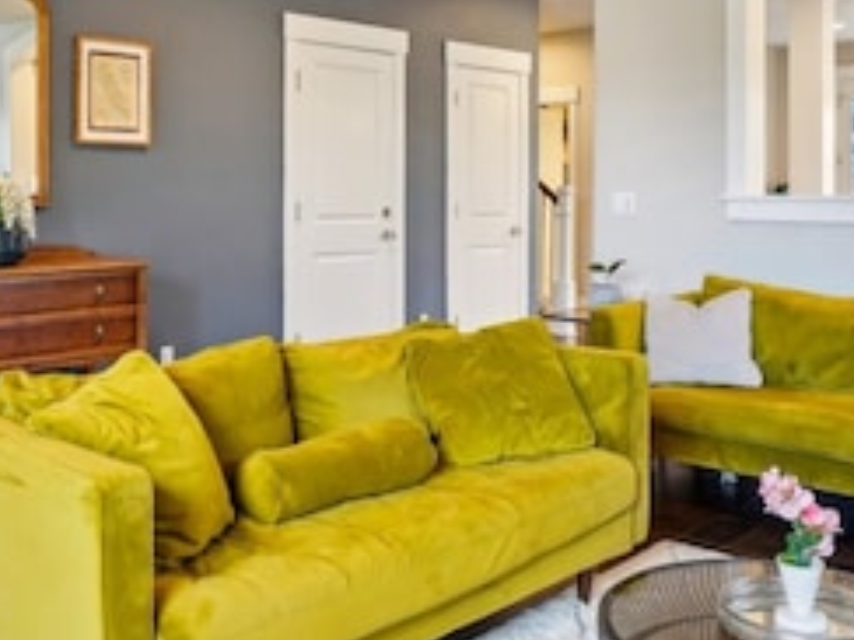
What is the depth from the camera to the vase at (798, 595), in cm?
201.8
